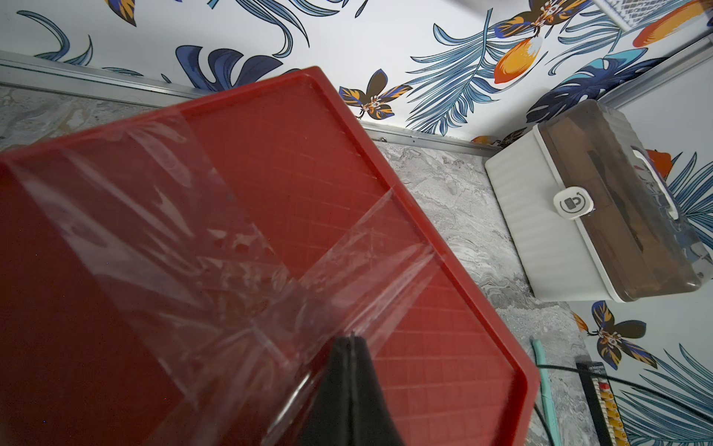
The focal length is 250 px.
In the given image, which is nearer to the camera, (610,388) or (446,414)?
(446,414)

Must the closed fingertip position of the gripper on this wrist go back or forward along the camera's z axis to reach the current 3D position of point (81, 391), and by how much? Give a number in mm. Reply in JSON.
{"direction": "back", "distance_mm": 24}

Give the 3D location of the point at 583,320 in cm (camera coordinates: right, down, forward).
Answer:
(56.2, 24.8, 60.3)

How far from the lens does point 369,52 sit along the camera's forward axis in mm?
363

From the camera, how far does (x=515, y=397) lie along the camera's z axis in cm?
11.8

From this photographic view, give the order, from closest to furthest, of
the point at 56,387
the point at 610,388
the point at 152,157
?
1. the point at 56,387
2. the point at 152,157
3. the point at 610,388

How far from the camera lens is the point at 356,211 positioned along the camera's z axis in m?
0.124

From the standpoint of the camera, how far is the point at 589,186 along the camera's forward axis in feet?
1.468

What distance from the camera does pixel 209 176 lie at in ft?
0.340

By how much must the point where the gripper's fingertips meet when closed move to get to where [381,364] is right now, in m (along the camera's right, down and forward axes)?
(0.012, 0.008, 0.006)

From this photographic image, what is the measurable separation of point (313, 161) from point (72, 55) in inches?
14.64

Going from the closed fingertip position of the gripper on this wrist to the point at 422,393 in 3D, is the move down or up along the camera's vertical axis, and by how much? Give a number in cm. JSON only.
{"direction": "down", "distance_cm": 2.0}

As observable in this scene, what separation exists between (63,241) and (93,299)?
0.066 feet

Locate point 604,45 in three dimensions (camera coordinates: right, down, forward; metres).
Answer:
(0.438, -0.268, 0.431)

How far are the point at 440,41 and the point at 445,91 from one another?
0.359 feet

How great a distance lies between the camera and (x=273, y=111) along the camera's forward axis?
12.6cm

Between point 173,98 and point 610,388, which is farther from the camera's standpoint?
point 610,388

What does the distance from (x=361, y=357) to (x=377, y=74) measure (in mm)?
408

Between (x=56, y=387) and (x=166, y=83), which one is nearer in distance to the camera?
(x=56, y=387)

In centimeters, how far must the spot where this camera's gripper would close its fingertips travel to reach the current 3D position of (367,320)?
1.5

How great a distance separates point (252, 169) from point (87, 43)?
344mm

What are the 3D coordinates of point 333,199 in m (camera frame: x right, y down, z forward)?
(-0.009, -0.005, 0.122)

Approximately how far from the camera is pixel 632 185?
1.343 feet

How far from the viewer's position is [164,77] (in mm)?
330

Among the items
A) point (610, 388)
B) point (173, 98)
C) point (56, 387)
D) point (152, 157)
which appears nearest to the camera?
point (56, 387)

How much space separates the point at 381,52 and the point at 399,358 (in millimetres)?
381

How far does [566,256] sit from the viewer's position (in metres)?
0.470
